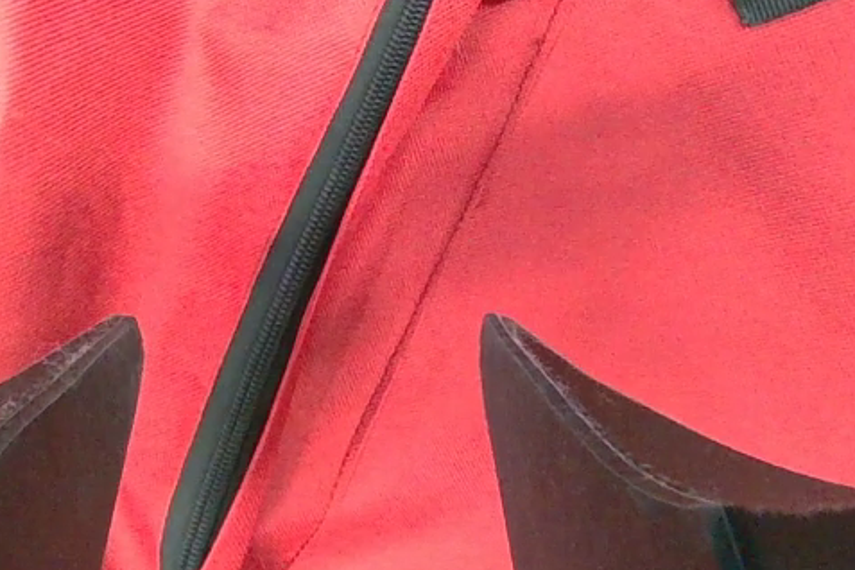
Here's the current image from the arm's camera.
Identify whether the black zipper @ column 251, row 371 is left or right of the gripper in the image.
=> Left.
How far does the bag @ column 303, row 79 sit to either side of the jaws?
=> Left 0.3 cm.
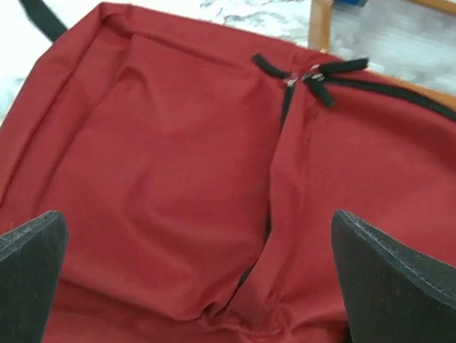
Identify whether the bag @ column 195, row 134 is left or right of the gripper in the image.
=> Left.
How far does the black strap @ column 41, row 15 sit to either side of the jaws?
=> Left 18.2 cm.
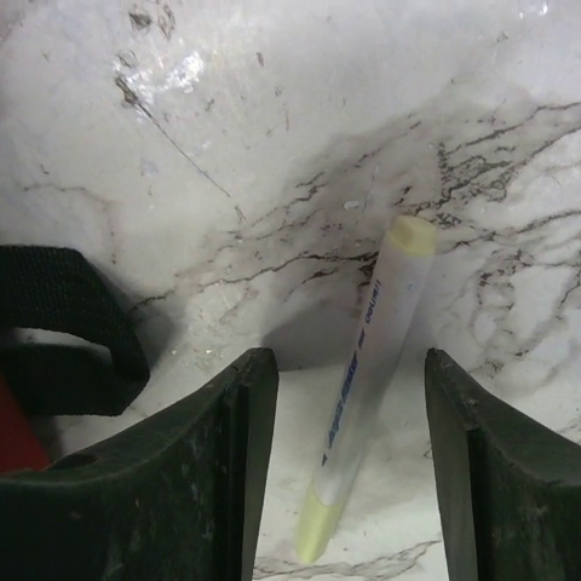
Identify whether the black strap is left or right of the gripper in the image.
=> Left.
